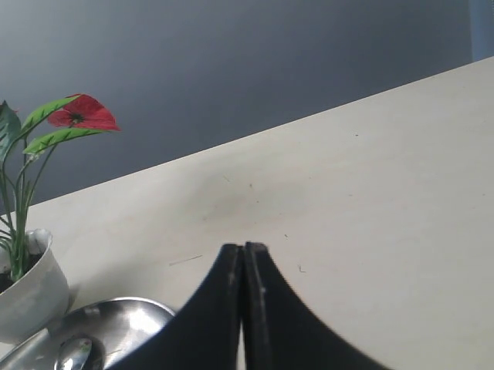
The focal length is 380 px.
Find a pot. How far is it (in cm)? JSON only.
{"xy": [36, 300], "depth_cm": 40.1}
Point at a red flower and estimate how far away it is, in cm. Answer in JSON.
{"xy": [85, 112], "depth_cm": 58.3}
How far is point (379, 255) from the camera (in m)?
0.36
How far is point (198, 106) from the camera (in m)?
1.03
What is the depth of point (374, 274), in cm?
34.6
